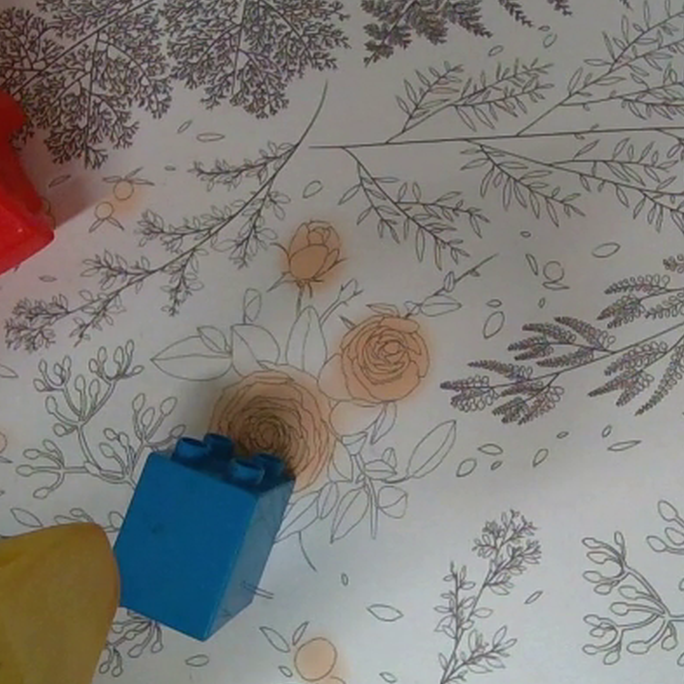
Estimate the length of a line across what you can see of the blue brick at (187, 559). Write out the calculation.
Physical span ≈ 4.9 cm
Edges: (163, 625), (232, 441)
Apparent span = √((232 − 163)² + (625 − 441)²) = 197 px
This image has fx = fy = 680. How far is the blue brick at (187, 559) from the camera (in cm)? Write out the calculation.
Distance = focal length × physical span ÷ apparent span = 680 × 4.9 ÷ 197 = 16.9 cm
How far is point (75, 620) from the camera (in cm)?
8.5
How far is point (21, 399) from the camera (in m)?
0.214
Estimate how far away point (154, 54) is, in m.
0.225
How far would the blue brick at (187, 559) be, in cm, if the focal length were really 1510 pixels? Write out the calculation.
Distance = focal length × physical span ÷ apparent span = 1510 × 4.9 ÷ 197 = 37.6 cm
